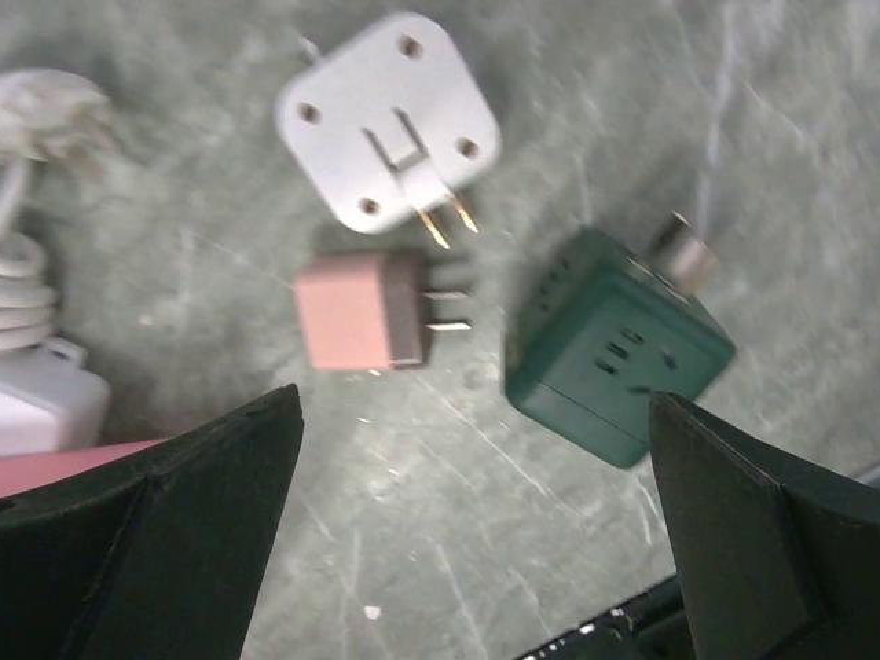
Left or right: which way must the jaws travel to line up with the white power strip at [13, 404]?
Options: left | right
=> left
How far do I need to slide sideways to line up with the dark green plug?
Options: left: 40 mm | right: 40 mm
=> right: 40 mm
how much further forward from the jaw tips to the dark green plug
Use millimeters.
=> 33 mm
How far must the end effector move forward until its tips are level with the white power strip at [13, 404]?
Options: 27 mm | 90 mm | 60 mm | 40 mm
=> 40 mm
